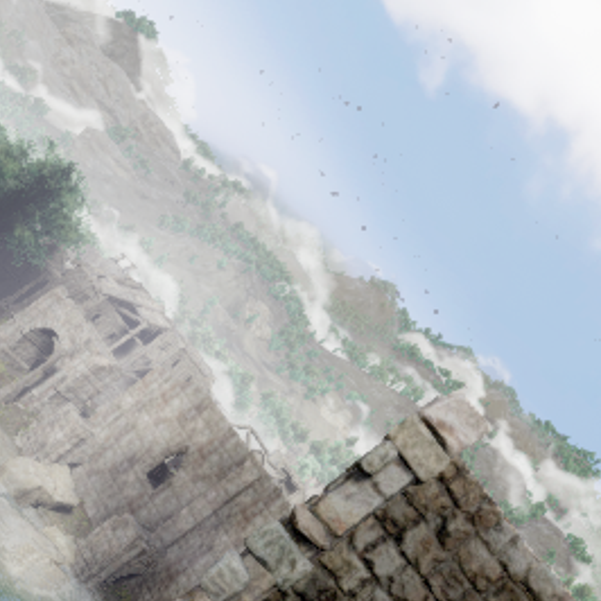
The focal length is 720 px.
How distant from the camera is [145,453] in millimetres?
41409

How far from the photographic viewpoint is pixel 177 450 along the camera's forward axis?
41.1 meters

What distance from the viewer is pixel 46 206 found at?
214ft

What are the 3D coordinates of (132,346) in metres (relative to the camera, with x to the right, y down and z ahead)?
(-14.14, 4.44, 61.61)

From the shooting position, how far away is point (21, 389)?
1808 inches

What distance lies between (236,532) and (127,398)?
39.5 ft

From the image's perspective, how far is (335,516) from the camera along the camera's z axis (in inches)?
250

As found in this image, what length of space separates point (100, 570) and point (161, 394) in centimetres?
1228

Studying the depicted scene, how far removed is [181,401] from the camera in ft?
141

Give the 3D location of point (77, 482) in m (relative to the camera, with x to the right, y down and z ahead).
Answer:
(-13.16, 10.93, 41.51)

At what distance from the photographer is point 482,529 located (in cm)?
791

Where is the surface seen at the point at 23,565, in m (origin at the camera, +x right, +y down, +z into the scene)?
(-12.35, 11.89, 30.50)

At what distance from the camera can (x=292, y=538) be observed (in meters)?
6.23

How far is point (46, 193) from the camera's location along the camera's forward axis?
65303 millimetres

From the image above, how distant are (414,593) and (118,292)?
5635 cm
